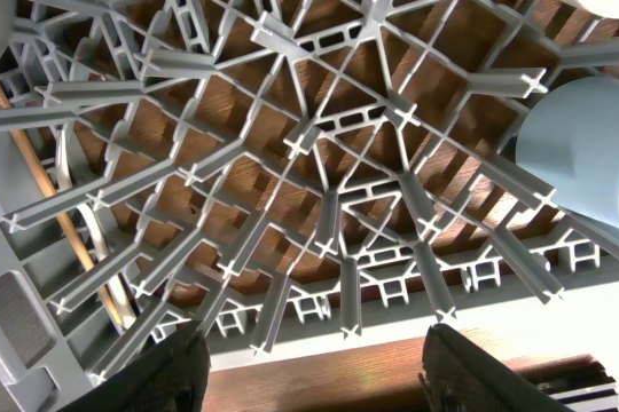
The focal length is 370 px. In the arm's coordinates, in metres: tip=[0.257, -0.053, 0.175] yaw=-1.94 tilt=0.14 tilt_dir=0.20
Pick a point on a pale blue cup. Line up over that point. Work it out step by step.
Pale blue cup: pixel (606, 150)
Going straight down, the gripper lands at: (336, 182)
Error right in the picture ≈ 0.118 m
Error up in the picture ≈ 0.037 m
Picture right, in the arm's axes = (cos(yaw), sin(yaw)) = (cos(-1.94), sin(-1.94)) = (-0.361, -0.933)
Picture up, in the arm's axes = (-sin(yaw), cos(yaw)) = (0.933, -0.361)
Move = error right × picture right + error up × picture up = 0.118 × (-0.361, -0.933) + 0.037 × (0.933, -0.361) = (-0.008, -0.123) m
Goal = tip + move = (0.257, -0.053) + (-0.008, -0.123) = (0.249, -0.176) m
Distance to move = √((-0.008)² + (-0.123)²) = 0.123 m
Lined up before the move (within 0.02 m)? 0.123 ≥ 0.02, so no
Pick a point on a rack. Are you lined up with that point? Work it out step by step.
Rack: pixel (331, 206)
Going straight down, the gripper lands at: (336, 182)
Error right in the picture ≈ -0.002 m
Error up in the picture ≈ -0.009 m
Picture right, in the arm's axes = (cos(yaw), sin(yaw)) = (cos(-1.94), sin(-1.94)) = (-0.361, -0.933)
Picture up, in the arm's axes = (-sin(yaw), cos(yaw)) = (0.933, -0.361)
Move = error right × picture right + error up × picture up = -0.002 × (-0.361, -0.933) + (-0.009) × (0.933, -0.361) = (-0.008, 0.005) m
Goal = tip + move = (0.257, -0.053) + (-0.008, 0.005) = (0.249, -0.048) m
Distance to move = √((-0.008)² + 0.005²) = 0.009 m
Lined up (within 0.02 m)? 0.009 < 0.02, so yes
